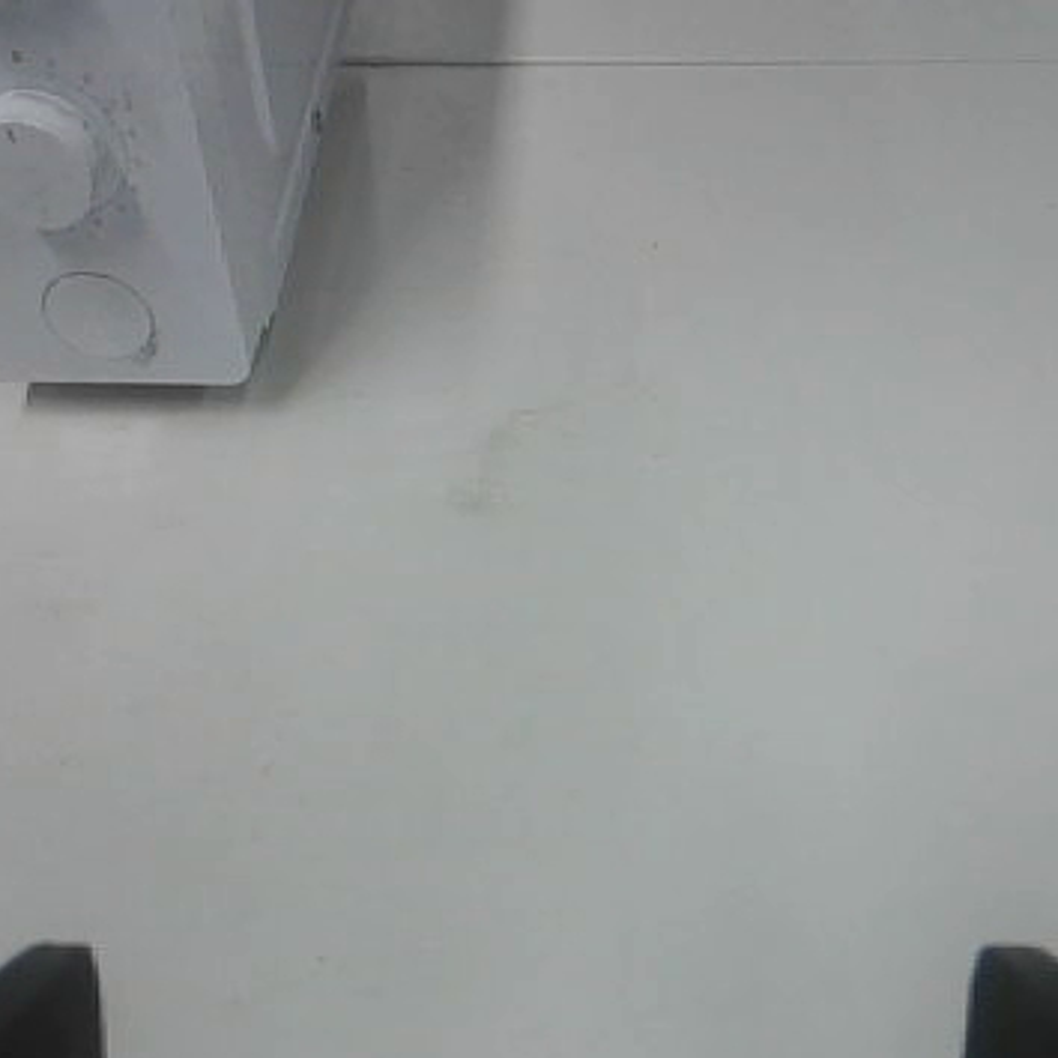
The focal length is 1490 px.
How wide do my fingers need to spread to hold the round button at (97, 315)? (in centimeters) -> 3.7 cm
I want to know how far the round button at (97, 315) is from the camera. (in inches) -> 19.8 in
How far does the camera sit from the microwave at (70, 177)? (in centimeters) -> 44.4 cm
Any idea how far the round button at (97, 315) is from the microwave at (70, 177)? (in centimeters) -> 6.5 cm
